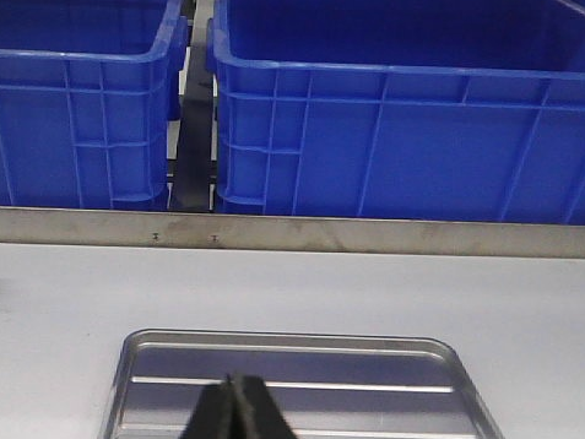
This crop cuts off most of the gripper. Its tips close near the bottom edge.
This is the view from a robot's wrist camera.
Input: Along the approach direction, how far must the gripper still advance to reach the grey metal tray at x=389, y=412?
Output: 9.1 in
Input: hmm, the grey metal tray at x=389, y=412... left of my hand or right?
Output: right
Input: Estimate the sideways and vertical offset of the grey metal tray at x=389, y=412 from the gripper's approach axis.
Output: right: 4.0 in, down: 6.1 in
